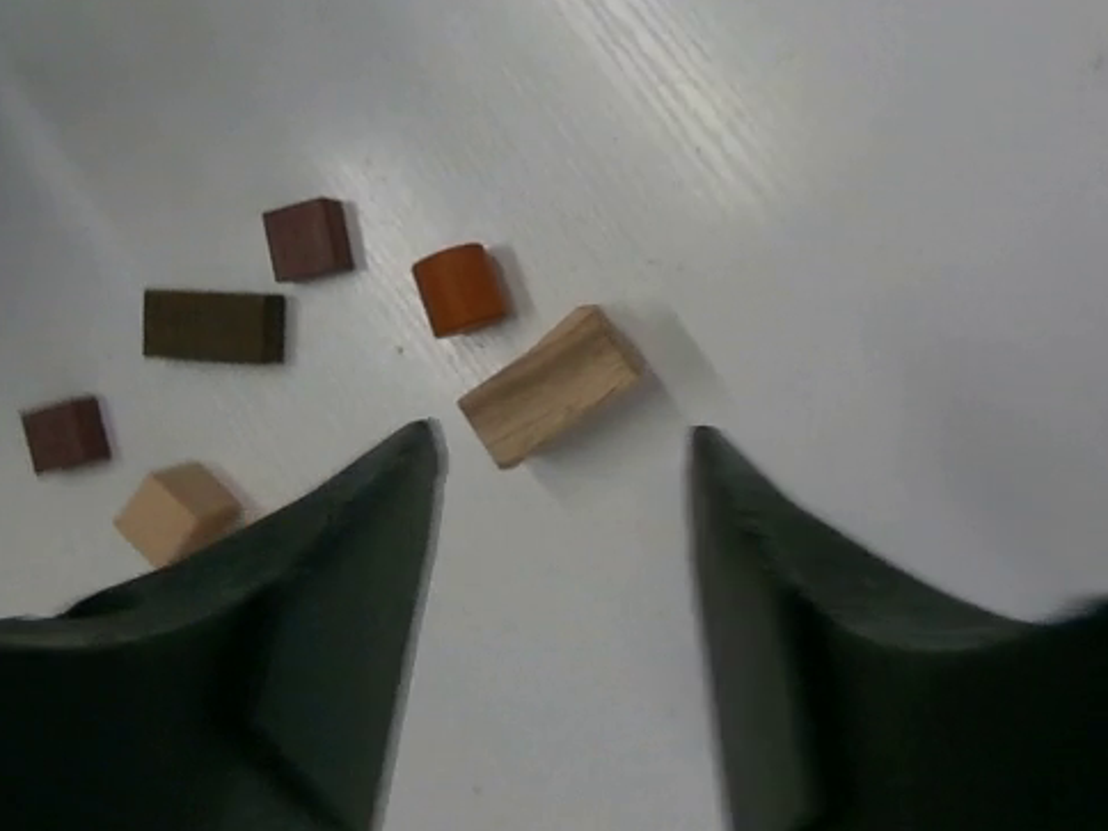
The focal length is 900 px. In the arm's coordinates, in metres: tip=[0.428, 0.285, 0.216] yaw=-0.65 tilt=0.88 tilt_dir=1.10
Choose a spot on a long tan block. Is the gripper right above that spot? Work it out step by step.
Long tan block: at (555, 388)
Spot straight below the gripper: (694, 371)
Offset right in the image: about -0.043 m
Offset up in the image: about -0.003 m
Image right, in the arm's axes = (cos(yaw), sin(yaw)) = (cos(-0.65), sin(-0.65)) = (0.796, -0.605)
Image up, in the arm's axes = (-sin(yaw), cos(yaw)) = (0.605, 0.796)
Move = offset right * image right + offset up * image up = -0.043 * (0.796, -0.605) + (-0.003) * (0.605, 0.796) = (-0.036, 0.024) m
Target = tip + move = (0.428, 0.285) + (-0.036, 0.024) = (0.392, 0.309) m
Length of the move = sqrt((-0.036)^2 + 0.024^2) = 0.043 m
Lined up (within 0.02 m)? 0.043 >= 0.02, so no
